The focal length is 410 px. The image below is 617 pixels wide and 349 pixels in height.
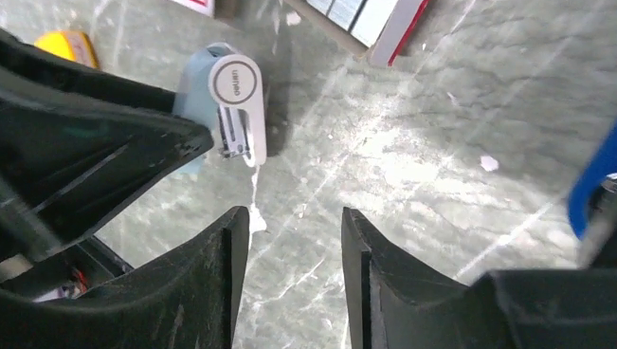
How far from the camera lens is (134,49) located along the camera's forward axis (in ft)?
0.915

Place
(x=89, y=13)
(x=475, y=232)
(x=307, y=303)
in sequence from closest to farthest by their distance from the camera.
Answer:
1. (x=475, y=232)
2. (x=307, y=303)
3. (x=89, y=13)

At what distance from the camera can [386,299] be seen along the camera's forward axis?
0.218 ft

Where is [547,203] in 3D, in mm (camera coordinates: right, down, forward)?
(94, 11, 160)

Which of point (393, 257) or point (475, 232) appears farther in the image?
point (475, 232)

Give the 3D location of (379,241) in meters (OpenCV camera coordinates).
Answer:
(0.018, 0.017, 0.107)

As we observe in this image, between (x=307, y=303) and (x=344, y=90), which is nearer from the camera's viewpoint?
(x=344, y=90)

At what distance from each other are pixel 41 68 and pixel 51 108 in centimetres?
3.9

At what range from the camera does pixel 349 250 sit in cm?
11.3

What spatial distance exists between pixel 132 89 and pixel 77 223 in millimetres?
65

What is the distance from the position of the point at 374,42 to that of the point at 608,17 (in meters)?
0.079

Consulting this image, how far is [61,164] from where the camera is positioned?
0.161 metres

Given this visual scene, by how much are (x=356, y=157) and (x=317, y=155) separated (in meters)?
0.023

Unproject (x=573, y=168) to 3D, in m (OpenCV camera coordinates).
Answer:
(0.099, -0.002, 0.151)

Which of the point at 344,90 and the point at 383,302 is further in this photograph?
the point at 344,90

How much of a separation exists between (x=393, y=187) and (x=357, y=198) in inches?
0.88

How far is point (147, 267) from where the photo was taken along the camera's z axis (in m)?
0.092

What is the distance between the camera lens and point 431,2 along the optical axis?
161 millimetres

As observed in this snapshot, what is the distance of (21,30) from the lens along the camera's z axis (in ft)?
1.188

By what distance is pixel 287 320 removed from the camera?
276 mm

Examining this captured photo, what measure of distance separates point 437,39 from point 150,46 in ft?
0.623

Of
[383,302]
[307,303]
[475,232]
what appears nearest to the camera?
[383,302]

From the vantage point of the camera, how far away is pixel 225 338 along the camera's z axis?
4.52 inches
